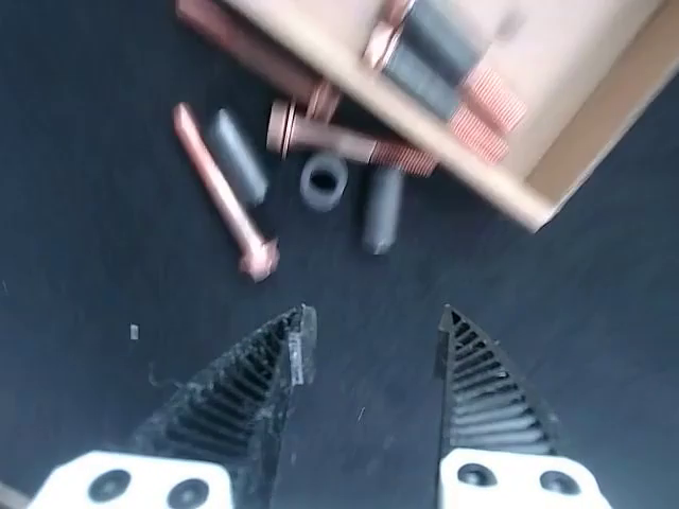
From the camera, how far is the surface at 22,195? No need to be exact.
Answer:
217 mm.
is the surface at 33,317 further away than 400 mm from cam
Write 1 for yes and 0 for no.
Answer:
0
Quick check: how far is the long bolt at 224,191 from the sleeves at 324,180? No need to be exact.
Answer:
45 mm.
Which one is closer to the lens, the surface at 580,300 or the sleeves at 324,180, in this image?
Answer:
The sleeves at 324,180.
depth check: the surface at 212,469 beyond the long bolt at 224,191? Write 1 for yes and 0 for no.
Answer:
0
